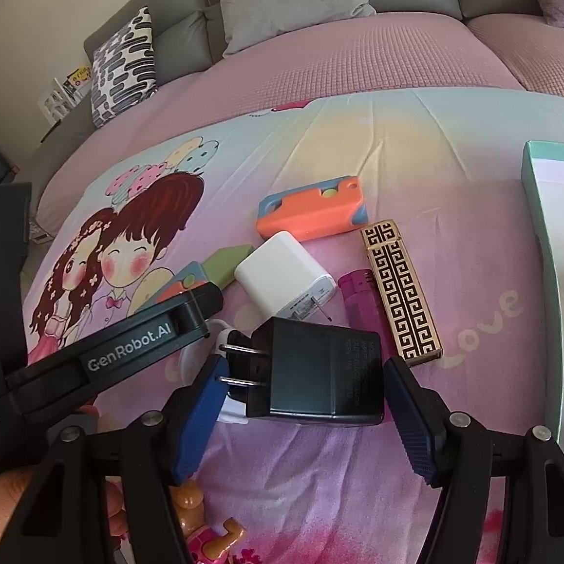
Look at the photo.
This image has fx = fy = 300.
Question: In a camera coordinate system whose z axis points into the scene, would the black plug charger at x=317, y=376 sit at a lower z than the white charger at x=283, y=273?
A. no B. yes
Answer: B. yes

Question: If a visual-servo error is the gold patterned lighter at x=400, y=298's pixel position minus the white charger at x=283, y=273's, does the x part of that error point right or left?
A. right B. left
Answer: A. right

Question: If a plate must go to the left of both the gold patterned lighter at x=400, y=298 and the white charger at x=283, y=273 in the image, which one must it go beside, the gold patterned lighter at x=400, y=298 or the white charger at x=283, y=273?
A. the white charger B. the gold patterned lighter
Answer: A. the white charger

